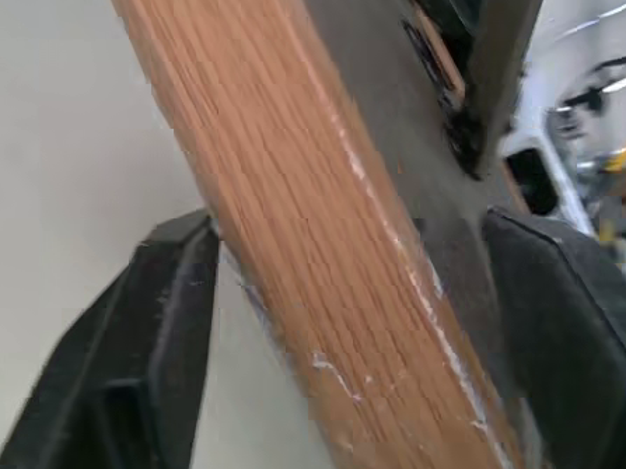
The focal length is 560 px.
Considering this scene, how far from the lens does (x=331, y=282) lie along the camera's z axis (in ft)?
0.289

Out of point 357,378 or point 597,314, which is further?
point 357,378

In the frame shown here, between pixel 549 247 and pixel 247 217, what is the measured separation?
47 millimetres

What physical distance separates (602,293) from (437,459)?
0.117 ft

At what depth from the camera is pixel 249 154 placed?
0.089 m

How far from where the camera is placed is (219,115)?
0.090 metres

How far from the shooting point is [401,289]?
0.082m

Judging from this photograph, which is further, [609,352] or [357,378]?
[357,378]

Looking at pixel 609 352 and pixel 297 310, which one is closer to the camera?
pixel 609 352

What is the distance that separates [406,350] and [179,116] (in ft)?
0.176

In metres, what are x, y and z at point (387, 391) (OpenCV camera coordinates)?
(0.011, 0.024, 0.087)

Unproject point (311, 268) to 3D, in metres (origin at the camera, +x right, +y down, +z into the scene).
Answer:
(0.000, 0.005, 0.089)

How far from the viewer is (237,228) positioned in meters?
0.094

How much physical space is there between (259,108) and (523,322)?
5.4cm

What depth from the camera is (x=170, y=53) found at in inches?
3.61

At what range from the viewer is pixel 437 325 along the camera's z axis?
8.1 centimetres

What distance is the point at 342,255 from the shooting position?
0.282 feet

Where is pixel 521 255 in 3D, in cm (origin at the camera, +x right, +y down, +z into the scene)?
(3.4, 0.3, 9.0)

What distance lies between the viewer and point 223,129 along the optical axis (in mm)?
91
